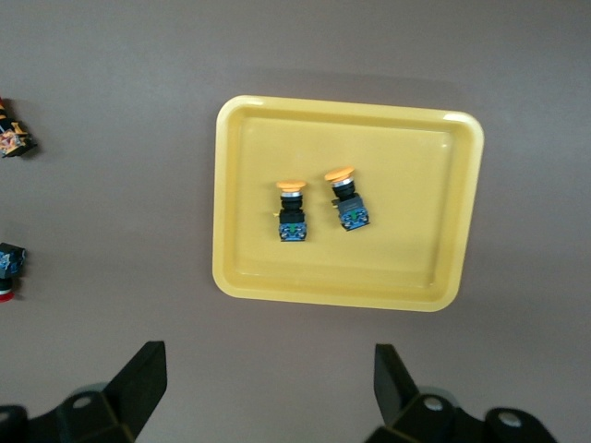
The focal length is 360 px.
What's the depth of the surface at 381,34 in this frame? About 44.4 cm
What's the distance to the surface at 182,401 from the camera position? About 55.7 cm
If I'm looking through this camera, how far away is the surface at 172,289? About 52.0 cm
